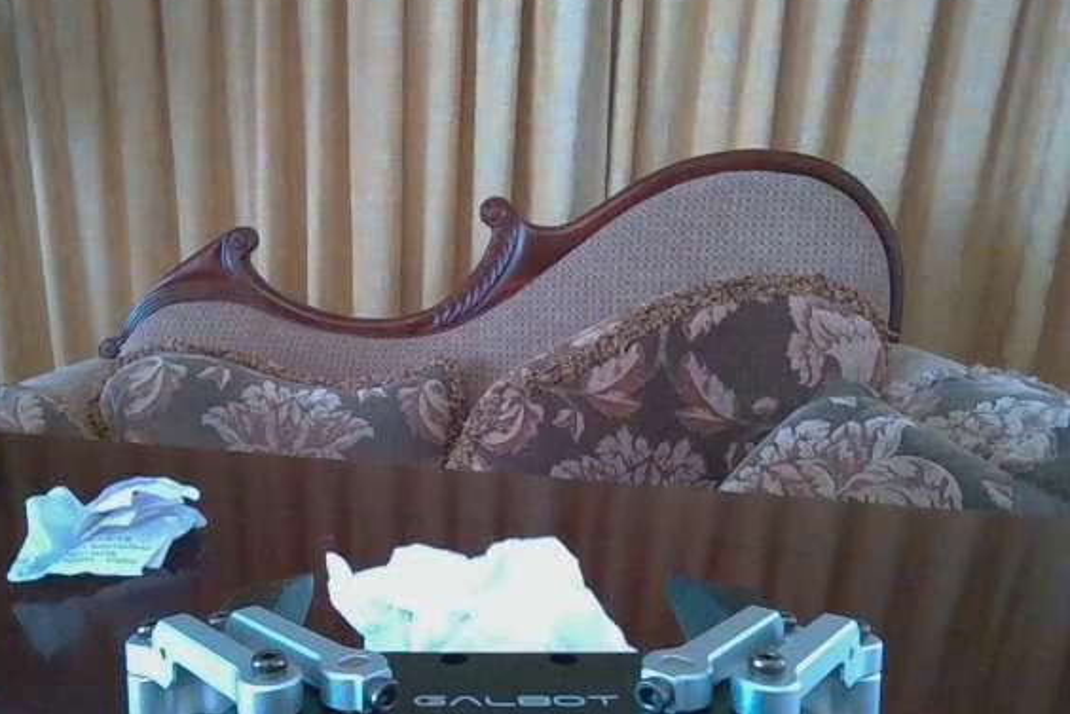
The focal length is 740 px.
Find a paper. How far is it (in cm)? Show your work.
Position in the image: (124, 534)
Edges: (26, 532), (204, 523)
Apparent size = √((204 - 26)² + (532 - 523)²) = 178 px
Real size ≈ 7.2 cm
Distance from the camera = focal length · real size / apparent size = 740 · 7.2 / 178 = 29.9 cm
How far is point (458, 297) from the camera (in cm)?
158.6
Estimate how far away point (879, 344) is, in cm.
122.6
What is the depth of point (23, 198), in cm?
223.4
